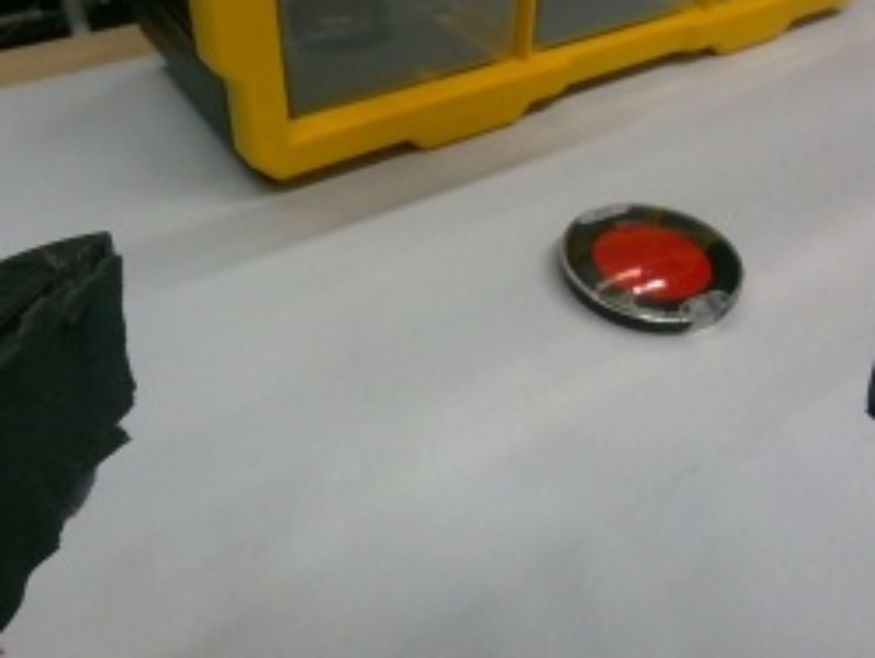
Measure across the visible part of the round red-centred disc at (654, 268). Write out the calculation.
Real size ≈ 6.0 cm
Endpoints: (564, 239), (736, 296)
Size in pixels = √((736 − 564)² + (296 − 239)²) = 181 px
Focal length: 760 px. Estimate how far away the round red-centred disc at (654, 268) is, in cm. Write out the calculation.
Depth = focal length × real size / size in pixels = 760 × 6.0 / 181 = 25.2 cm
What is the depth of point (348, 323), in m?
0.247
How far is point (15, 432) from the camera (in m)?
0.069
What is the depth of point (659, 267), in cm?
26.0
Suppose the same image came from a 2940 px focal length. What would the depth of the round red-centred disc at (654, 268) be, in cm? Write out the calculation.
Depth = focal length × real size / size in pixels = 2940 × 6.0 / 181 = 97.5 cm
